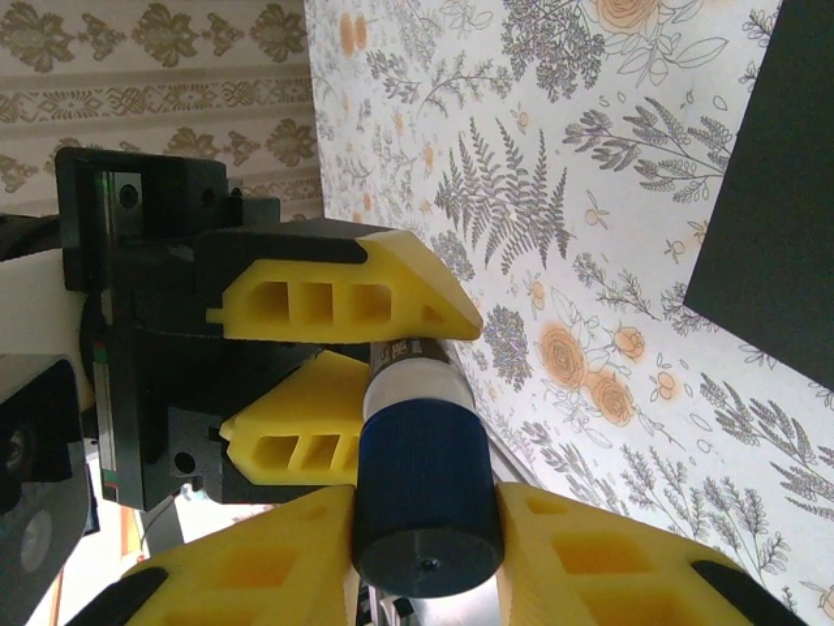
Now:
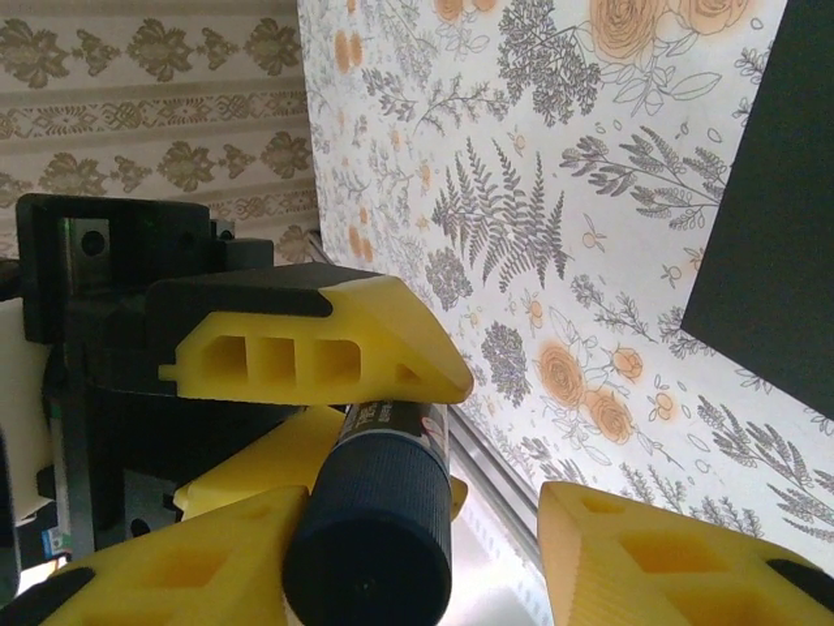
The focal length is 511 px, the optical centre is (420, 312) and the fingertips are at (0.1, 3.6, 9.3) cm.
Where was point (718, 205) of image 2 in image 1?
[723, 175]
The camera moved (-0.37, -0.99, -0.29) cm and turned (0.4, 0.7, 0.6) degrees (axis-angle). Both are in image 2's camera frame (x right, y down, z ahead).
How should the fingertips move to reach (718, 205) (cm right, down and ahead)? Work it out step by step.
Same point in image 1: (723, 175)
Lens distortion: small
Corrected for the turn = (723, 175) rotated by (-0.4, -0.7, -0.6) degrees = (713, 177)
Shift in y = 177 − 205 = -28 px
Pixels from centre = 177 − 312 = -135 px
Depth = (focal length × move down − pixels from centre × move ahead) / shift = (511 × (-0.99) − (-135) × (-0.29)) / (-28) = (-505.89 − 39.15) / (-28) = -545.04 / (-28) = 19.5 cm
Right of the camera = (x − centre x) × depth / focal length = (718 − 420) × 19.5 / 511 = 11.4 cm
Down from the camera = (y − centre y) × depth / focal length = (205 − 312) × 19.5 / 511 = -4.1 cm
From the fingertips = (right, down, depth) − fingertips = (11.4, -4.1, 19.5) − (0.1, 3.6, 9.3) = (11.3, -7.7, 10.2) cm
Is that point where the fingertips would close? no
